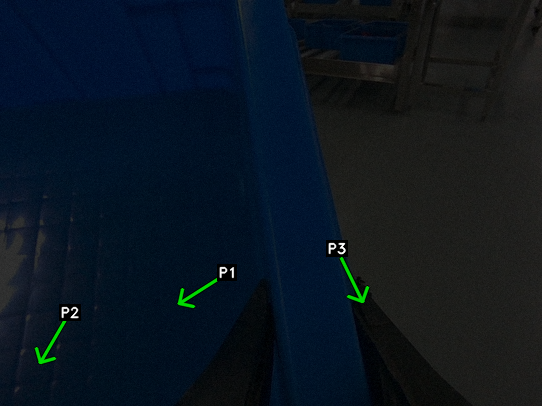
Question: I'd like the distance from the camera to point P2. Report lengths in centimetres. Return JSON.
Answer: {"result_cm": 20.8}

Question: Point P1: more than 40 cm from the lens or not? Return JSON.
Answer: {"result": false}

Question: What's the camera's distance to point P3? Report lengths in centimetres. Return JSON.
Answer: {"result_cm": 7.8}

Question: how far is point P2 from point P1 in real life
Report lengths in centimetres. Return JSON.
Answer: {"result_cm": 8.9}

